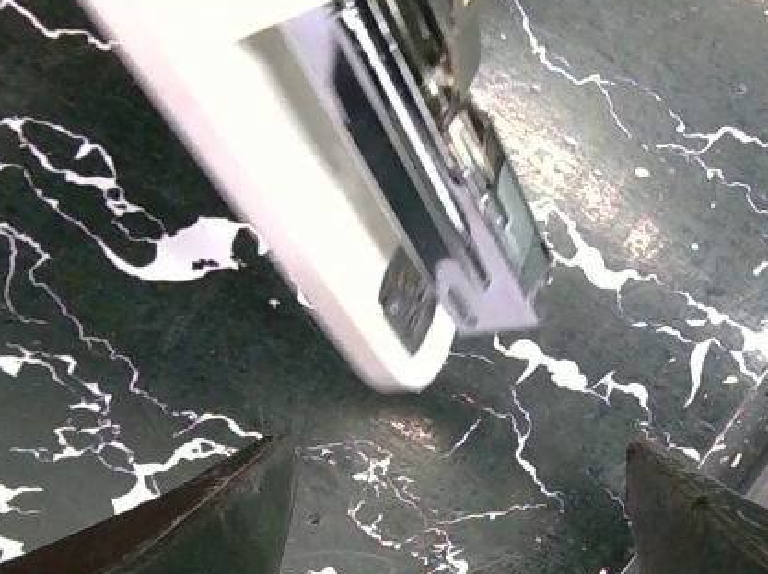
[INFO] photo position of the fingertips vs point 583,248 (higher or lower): Lower
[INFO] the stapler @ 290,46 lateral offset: Left: 0.7 in
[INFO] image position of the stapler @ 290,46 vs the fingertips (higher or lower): Higher
